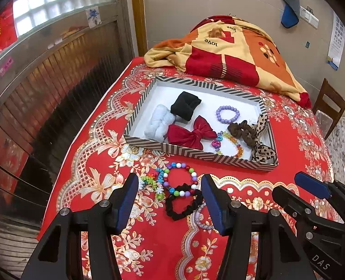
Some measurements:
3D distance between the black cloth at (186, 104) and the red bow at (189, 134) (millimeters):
68
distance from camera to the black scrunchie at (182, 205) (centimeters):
22.8
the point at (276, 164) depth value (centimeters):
23.2
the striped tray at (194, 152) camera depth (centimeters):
25.5
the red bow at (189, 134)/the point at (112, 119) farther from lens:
point at (112, 119)
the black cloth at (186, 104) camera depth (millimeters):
302
